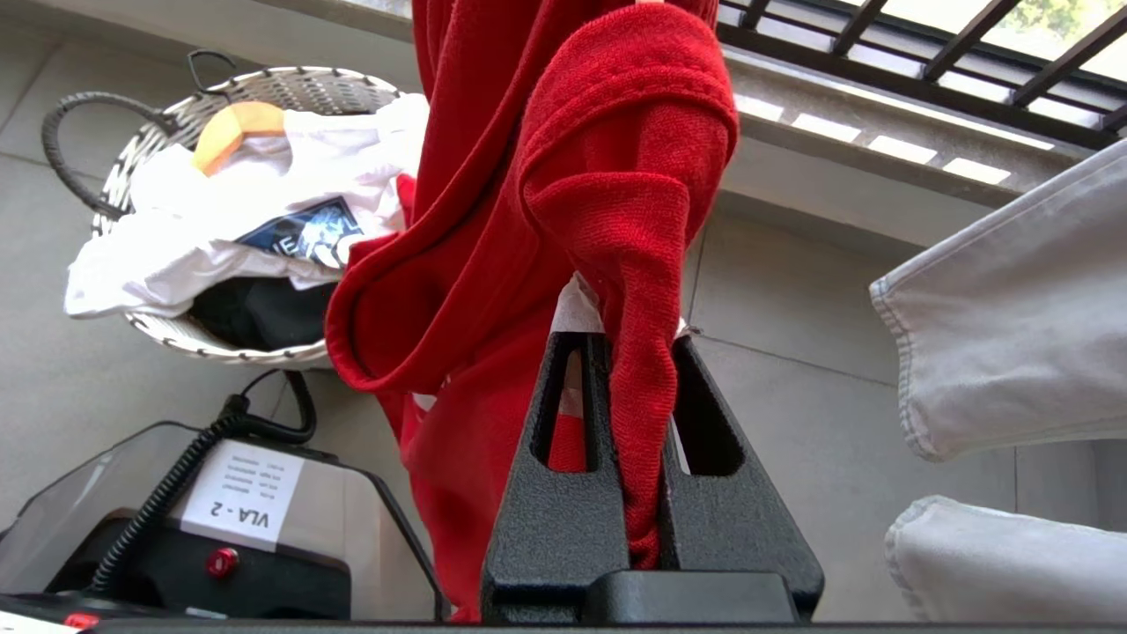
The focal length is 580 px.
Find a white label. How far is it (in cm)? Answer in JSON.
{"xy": [236, 507], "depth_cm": 61.0}
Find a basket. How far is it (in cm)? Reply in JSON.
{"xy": [327, 91], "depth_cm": 69.6}
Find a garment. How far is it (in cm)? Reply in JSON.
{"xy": [264, 221], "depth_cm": 60.2}
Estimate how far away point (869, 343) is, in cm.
101.8
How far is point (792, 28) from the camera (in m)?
0.78
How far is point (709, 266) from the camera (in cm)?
102.9
